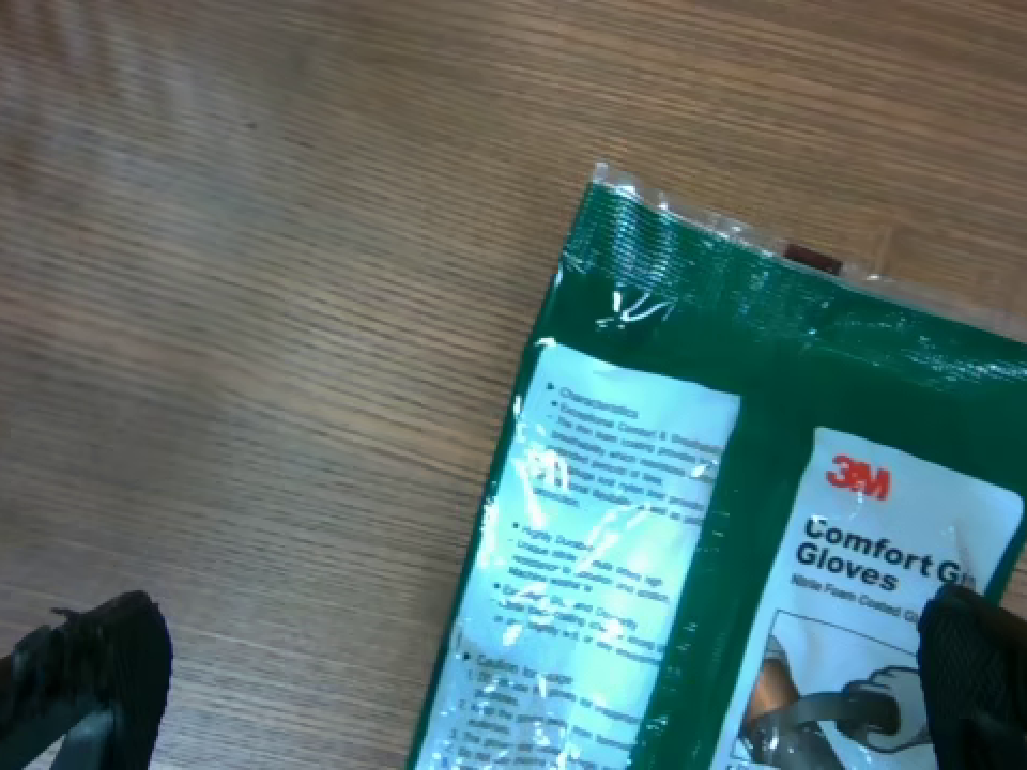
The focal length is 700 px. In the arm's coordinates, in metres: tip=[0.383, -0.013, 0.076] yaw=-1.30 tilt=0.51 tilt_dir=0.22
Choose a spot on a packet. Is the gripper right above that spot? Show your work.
Packet: pixel (775, 441)
Spot straight below the gripper: (546, 541)
Gap right in the picture ≈ 0.056 m
Gap up in the picture ≈ 0.025 m
Picture right, in the arm's axes = (cos(yaw), sin(yaw)) = (cos(-1.30), sin(-1.30)) = (0.267, -0.964)
Picture up, in the arm's axes = (-sin(yaw), cos(yaw)) = (0.964, 0.267)
Move = gap right · picture right + gap up · picture up = 0.056 · (0.267, -0.964) + 0.025 · (0.964, 0.267) = (0.039, -0.047) m
New position = tip + move = (0.383, -0.013) + (0.039, -0.047) = (0.422, -0.060) m
Distance to move = √(0.039² + (-0.047)²) = 0.061 m
Lined up (within 0.02 m)? 0.061 ≥ 0.02, so no
